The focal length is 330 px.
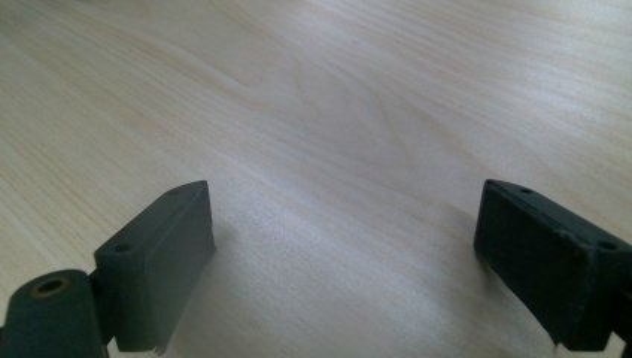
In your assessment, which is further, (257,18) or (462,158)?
(257,18)

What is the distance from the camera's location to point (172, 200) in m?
0.08

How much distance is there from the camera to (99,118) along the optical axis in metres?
0.12

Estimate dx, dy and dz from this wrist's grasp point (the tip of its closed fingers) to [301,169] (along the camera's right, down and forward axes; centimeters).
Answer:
(-1.4, -1.0, 0.2)

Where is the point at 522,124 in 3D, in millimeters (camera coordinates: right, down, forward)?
(79, -21, 123)

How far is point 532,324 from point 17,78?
0.685ft

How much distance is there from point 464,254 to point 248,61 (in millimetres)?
112

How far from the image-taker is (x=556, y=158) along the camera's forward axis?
0.12 metres

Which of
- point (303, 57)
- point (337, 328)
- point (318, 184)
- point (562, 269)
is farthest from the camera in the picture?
point (303, 57)

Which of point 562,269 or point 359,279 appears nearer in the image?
point 562,269

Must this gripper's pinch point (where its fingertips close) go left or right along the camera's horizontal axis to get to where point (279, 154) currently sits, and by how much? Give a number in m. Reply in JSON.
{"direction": "left", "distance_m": 0.022}

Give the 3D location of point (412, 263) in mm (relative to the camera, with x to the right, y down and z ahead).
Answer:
(29, 26, 99)

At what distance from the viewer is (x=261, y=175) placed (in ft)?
0.37

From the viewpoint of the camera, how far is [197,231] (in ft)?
0.26

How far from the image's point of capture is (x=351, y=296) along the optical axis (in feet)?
0.31

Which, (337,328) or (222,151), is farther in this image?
(222,151)

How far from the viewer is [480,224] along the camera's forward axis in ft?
0.28

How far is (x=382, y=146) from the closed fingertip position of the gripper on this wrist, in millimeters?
25

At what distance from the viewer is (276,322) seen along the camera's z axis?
91 millimetres

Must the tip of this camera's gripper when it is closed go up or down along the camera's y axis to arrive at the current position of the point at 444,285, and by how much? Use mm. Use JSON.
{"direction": "down", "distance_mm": 25}

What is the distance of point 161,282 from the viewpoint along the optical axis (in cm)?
6.3

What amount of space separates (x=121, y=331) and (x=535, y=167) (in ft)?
0.43

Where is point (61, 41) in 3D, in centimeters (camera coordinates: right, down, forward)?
(-11.5, -6.2, 14.6)

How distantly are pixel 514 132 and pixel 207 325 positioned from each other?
0.409 ft

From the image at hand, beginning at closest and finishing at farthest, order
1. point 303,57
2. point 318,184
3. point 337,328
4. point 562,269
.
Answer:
point 562,269 < point 337,328 < point 318,184 < point 303,57

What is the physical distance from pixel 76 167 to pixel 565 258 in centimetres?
14.4

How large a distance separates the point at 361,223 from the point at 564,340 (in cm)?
5.7
